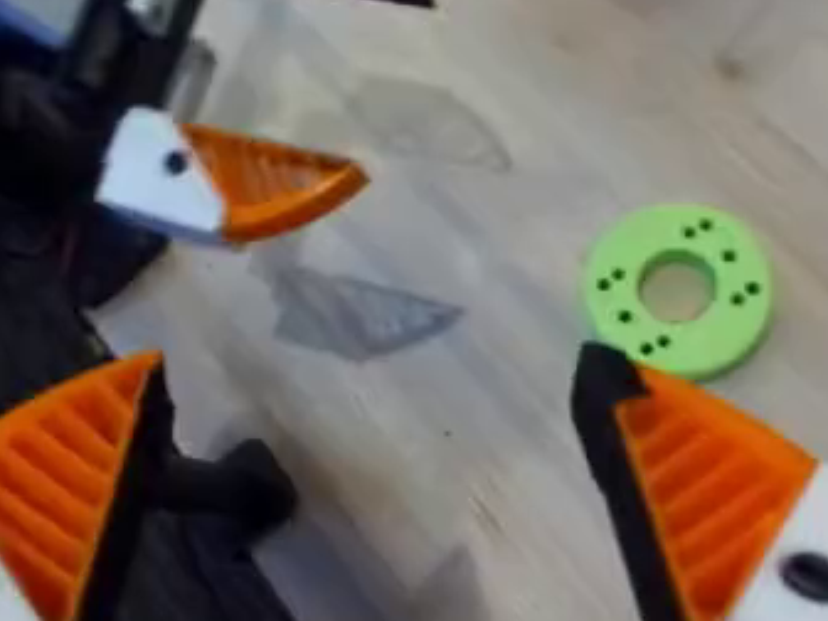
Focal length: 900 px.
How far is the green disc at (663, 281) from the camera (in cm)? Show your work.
Physical span: about 8.8 cm
Endpoints: (591, 257), (771, 317)
Span in pixels = sqrt((771 - 591)^2 + (317 - 257)^2) = 190 px
Distance = focal length * physical span / span in pixels = 900 * 8.8 / 190 = 41.7 cm
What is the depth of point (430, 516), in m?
0.464
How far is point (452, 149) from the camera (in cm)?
50.7
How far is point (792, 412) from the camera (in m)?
0.430
